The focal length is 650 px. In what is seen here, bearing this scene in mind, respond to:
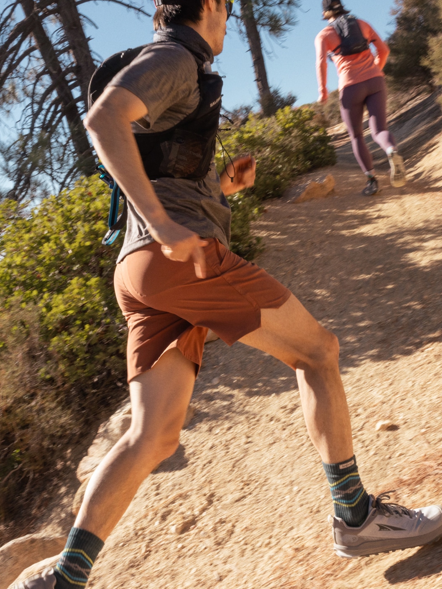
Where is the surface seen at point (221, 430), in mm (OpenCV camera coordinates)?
(2, 826, 3944)

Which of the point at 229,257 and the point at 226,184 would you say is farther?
the point at 226,184

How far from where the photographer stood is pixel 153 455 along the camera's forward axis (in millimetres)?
1869

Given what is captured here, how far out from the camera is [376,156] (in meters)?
11.3

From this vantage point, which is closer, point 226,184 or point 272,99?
point 226,184

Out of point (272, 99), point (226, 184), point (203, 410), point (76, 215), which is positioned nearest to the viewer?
point (226, 184)

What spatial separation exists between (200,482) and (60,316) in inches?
65.9

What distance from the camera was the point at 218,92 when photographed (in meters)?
1.96

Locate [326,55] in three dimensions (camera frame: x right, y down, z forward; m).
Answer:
(1.02, -2.30, 6.42)

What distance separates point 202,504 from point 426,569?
1463mm

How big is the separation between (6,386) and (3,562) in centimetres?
121

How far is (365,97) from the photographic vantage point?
6490 mm

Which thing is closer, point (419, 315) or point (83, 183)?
point (419, 315)

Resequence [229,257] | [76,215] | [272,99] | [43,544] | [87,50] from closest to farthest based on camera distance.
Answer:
[229,257] → [43,544] → [76,215] → [87,50] → [272,99]

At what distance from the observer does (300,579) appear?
7.79 feet

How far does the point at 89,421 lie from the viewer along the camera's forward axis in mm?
4498

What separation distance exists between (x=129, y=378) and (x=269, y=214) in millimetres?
5021

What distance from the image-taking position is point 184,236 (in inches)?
67.6

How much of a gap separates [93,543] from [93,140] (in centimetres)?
111

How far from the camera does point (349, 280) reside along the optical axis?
518 cm

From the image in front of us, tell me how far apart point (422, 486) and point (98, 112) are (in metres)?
1.95

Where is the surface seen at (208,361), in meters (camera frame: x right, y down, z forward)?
(-0.09, 0.49, 4.76)

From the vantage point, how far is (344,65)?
642cm
